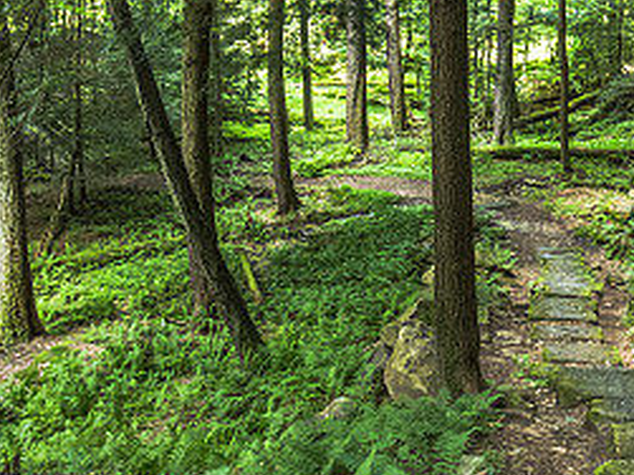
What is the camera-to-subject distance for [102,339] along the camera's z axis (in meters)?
10.0

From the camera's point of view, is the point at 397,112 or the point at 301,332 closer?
the point at 301,332

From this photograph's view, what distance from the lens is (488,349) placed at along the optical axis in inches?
292

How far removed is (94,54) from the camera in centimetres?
545

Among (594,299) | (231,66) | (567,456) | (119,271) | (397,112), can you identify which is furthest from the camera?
(397,112)

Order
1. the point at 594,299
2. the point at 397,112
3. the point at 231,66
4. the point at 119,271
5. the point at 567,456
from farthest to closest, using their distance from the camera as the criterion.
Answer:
1. the point at 397,112
2. the point at 231,66
3. the point at 119,271
4. the point at 594,299
5. the point at 567,456

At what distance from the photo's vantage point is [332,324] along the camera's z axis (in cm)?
878

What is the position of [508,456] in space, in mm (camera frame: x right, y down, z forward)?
(1330, 1477, 5229)

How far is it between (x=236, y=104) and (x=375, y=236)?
41.8 ft

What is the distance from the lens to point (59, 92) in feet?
16.8

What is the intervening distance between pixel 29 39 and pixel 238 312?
4.26 m

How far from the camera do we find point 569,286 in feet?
29.9

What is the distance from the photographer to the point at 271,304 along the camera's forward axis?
9822 mm

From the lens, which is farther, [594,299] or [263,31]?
[263,31]

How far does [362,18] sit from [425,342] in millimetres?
4404

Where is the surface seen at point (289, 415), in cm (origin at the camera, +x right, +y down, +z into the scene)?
(-22, 152, 672)

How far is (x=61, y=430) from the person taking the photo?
8.06 metres

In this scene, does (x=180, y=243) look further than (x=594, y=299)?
Yes

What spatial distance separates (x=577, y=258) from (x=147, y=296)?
6.14 metres

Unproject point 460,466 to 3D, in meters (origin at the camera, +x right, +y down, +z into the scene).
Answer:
(0.89, 1.38, 4.68)

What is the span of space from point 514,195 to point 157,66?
706cm

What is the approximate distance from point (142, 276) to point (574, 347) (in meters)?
7.11

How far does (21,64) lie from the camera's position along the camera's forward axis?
4.99 metres
